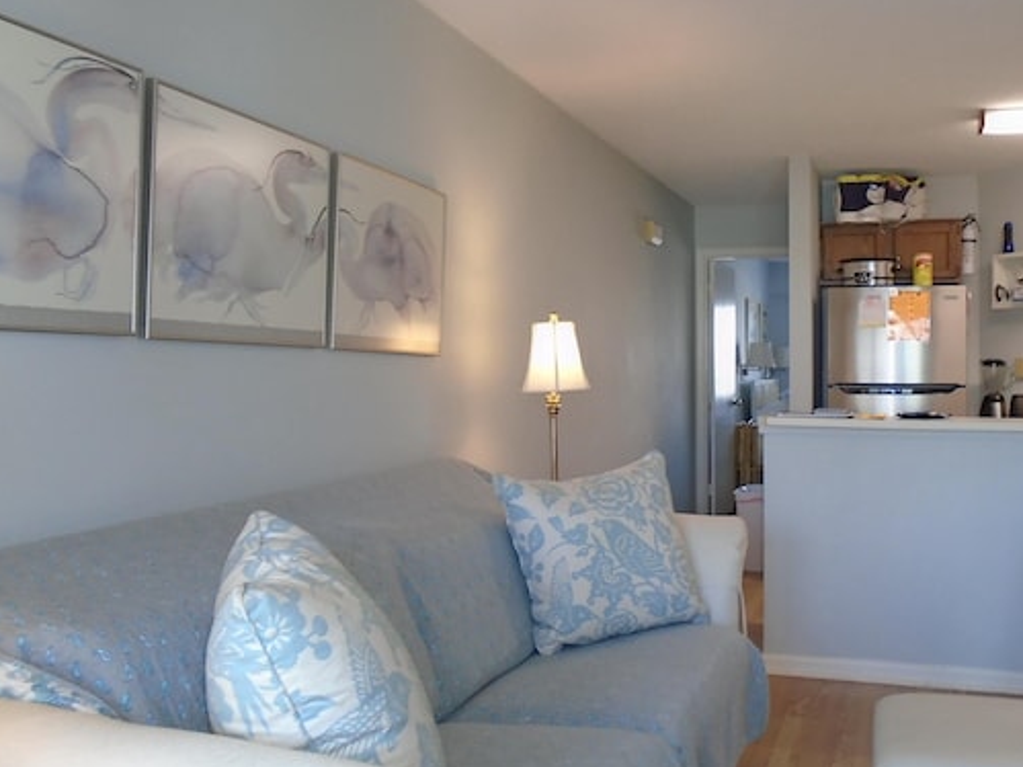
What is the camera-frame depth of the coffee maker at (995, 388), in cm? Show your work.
Edge pixels: (994, 358), (993, 417)
Real size parallel to the image plane ≈ 35.5 cm
Apparent size = √((994 − 993)² + (417 − 358)²) = 59 px
Focal length ≈ 980 px
Depth = focal length × real size ÷ apparent size = 980 × 35.5 ÷ 59 = 589.7 cm
